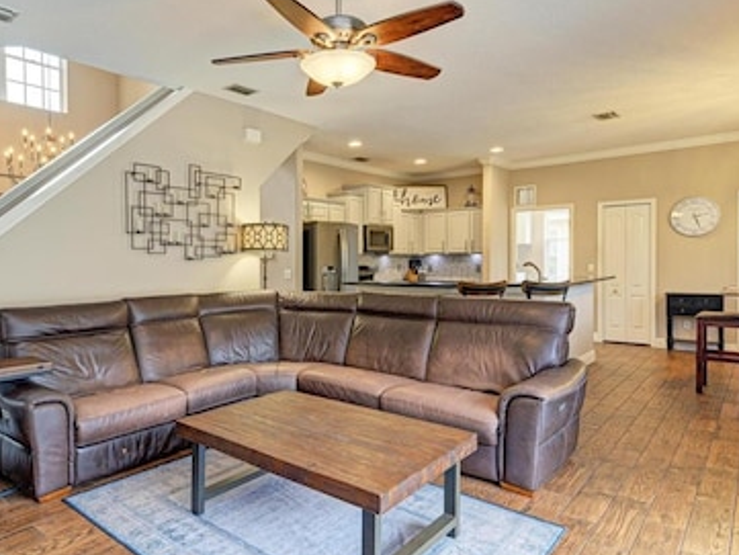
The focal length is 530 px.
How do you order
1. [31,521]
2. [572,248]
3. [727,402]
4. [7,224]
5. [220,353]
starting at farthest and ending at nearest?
[572,248], [727,402], [220,353], [7,224], [31,521]

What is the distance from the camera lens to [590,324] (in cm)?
698

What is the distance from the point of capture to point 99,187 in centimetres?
393

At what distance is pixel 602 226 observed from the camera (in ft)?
26.7

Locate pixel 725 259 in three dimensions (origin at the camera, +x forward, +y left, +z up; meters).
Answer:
(7.39, -4.34, 0.25)

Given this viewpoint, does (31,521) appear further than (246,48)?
No

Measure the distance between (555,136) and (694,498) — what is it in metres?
4.79

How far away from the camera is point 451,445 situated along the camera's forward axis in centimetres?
247

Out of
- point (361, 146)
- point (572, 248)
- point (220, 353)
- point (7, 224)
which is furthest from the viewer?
point (572, 248)

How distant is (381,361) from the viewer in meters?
4.16

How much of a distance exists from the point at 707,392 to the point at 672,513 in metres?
2.95

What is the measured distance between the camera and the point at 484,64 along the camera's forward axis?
4211 millimetres

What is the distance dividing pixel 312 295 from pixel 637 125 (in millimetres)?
4378

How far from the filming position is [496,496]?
3074 millimetres

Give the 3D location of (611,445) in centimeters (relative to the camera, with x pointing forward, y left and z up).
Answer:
(394, -159, -113)

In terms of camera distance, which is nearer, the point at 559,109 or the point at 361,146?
the point at 559,109

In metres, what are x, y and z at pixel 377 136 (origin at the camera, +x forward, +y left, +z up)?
(6.63, -0.05, 1.77)

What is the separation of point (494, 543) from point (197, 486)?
143 centimetres

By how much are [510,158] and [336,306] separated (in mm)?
4818

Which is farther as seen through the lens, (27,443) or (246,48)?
(246,48)

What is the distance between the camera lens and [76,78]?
8.19 m

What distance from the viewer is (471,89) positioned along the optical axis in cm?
483

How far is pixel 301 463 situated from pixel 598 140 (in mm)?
6495
